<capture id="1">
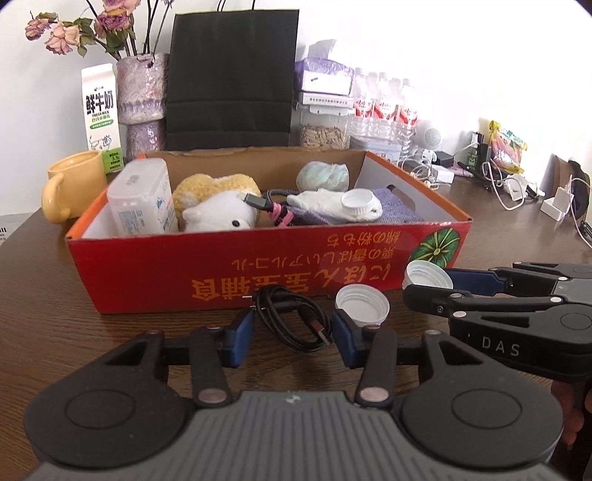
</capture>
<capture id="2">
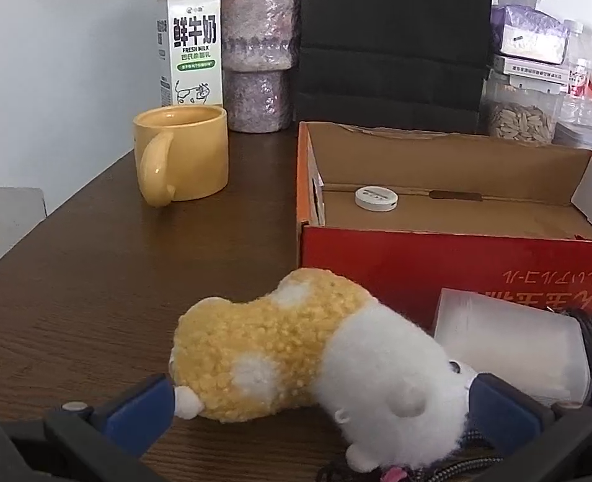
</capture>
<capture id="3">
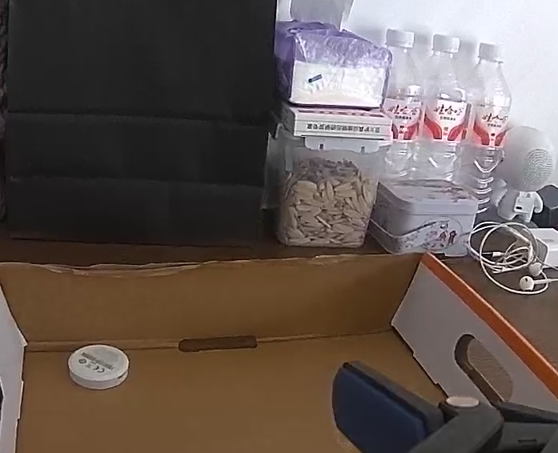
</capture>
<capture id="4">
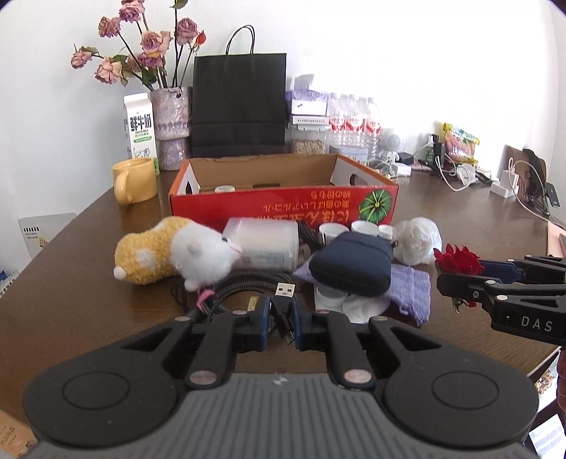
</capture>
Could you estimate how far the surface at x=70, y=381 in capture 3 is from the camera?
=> 0.366 metres
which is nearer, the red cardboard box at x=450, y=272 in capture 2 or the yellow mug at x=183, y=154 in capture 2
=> the red cardboard box
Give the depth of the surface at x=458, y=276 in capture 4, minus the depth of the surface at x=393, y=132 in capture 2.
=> -0.276 metres
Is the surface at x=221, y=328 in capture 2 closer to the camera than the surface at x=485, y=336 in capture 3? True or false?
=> true
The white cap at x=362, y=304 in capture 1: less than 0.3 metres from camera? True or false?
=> true
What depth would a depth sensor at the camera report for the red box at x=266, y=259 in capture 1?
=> 0.180 metres
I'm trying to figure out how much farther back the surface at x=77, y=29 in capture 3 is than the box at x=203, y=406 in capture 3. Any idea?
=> 0.135 metres
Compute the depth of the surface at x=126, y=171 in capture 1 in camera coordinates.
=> 0.199 metres
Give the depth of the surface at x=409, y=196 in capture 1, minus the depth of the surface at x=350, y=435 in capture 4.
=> 0.261 metres
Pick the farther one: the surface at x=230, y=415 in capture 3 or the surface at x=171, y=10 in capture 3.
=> the surface at x=171, y=10 in capture 3
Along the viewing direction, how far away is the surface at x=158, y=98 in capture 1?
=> 0.449 metres
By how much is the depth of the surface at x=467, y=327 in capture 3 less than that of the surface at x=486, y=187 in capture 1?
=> 0.187 metres
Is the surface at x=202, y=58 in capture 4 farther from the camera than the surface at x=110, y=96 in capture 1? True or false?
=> true
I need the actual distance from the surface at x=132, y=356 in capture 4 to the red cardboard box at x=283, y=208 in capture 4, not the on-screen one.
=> 0.292 metres
